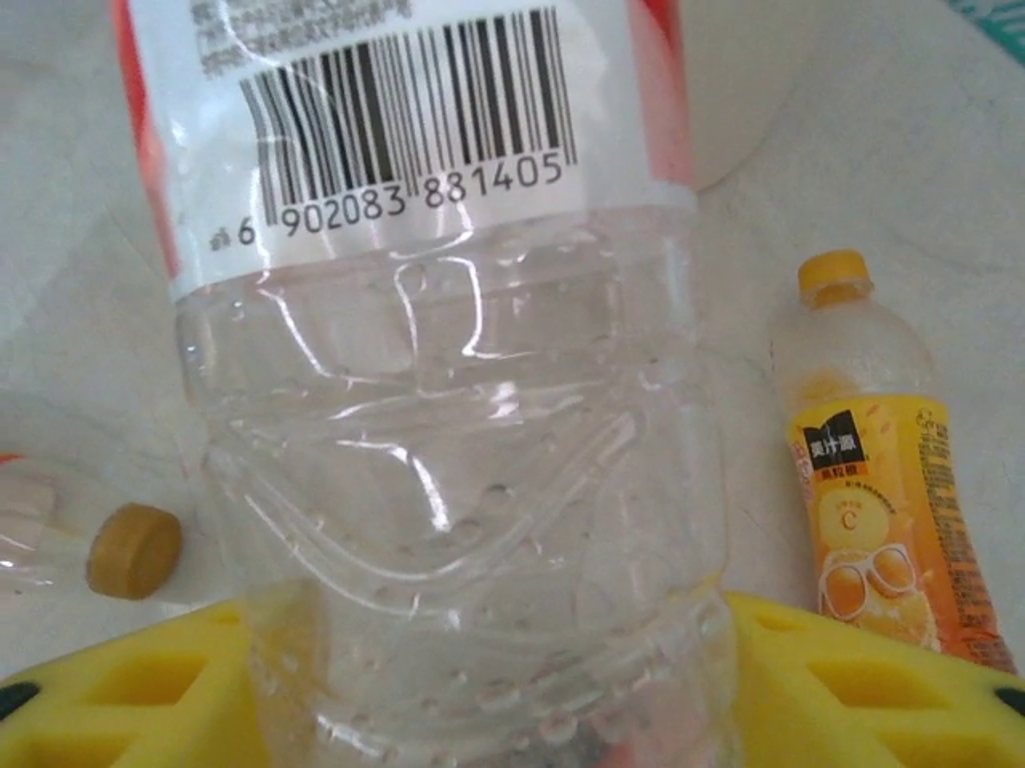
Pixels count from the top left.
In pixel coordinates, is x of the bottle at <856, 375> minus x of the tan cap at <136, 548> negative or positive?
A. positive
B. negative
A.
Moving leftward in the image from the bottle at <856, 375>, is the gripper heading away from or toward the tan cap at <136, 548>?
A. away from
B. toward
B.
